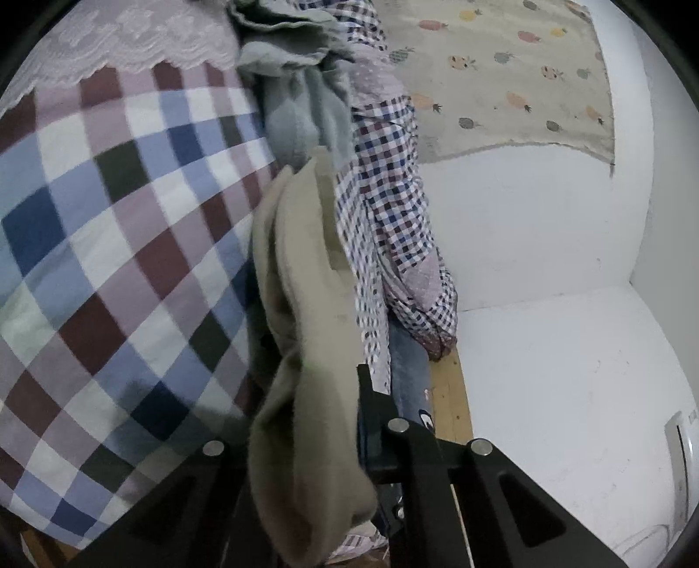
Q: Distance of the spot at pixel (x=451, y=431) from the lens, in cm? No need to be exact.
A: about 116 centimetres
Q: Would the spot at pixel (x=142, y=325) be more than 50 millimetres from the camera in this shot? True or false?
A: true
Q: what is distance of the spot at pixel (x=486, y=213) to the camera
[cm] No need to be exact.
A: about 132 centimetres
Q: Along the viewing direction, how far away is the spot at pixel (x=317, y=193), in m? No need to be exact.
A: about 0.29 metres
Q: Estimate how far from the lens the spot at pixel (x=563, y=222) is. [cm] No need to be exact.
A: about 125 centimetres
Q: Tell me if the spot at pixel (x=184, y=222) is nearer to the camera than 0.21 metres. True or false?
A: true
